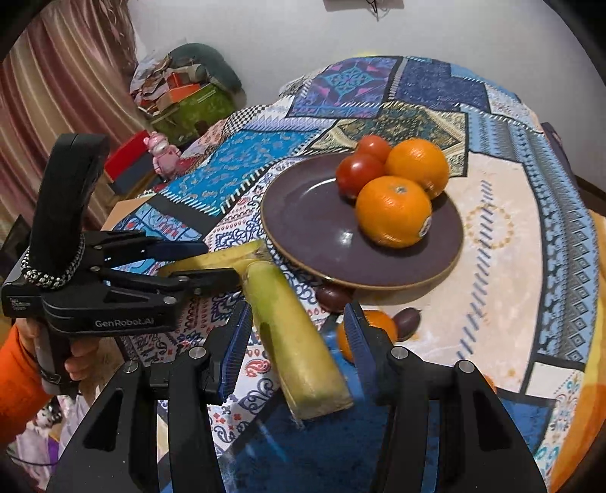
- estimated depth of the surface at (225,88): 124.8 cm
- distance camera to the surface at (297,392): 10.8 cm
- camera-to-surface at (434,181) distance: 18.1 cm
- the surface at (224,85) camera depth: 121.9 cm
